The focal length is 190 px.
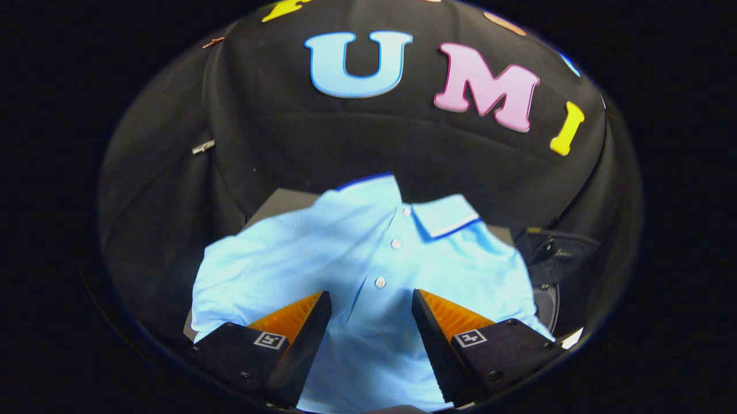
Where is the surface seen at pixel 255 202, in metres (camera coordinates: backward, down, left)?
(-0.811, -0.069, 0.587)

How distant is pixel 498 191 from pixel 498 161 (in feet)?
0.549

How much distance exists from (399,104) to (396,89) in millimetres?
63

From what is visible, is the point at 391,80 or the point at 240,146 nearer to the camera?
the point at 391,80

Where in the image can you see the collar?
[443, 215]

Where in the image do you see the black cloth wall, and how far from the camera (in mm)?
(345,144), 622 mm

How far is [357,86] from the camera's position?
0.450 m

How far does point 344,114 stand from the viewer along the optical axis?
53.1cm

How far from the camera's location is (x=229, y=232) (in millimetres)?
775

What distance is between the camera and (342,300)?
0.453 feet

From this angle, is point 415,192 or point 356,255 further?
point 415,192

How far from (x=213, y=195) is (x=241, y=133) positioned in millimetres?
348

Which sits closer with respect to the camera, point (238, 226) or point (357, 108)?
point (357, 108)

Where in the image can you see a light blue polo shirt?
(368,259)

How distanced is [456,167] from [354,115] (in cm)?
42.6

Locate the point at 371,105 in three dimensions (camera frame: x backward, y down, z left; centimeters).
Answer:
(-50.4, -39.8, 0.6)

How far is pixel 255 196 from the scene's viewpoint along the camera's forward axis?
80.4cm

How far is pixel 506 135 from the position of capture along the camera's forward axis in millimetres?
495

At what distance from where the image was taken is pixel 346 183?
761 millimetres

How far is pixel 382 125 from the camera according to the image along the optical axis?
0.558m
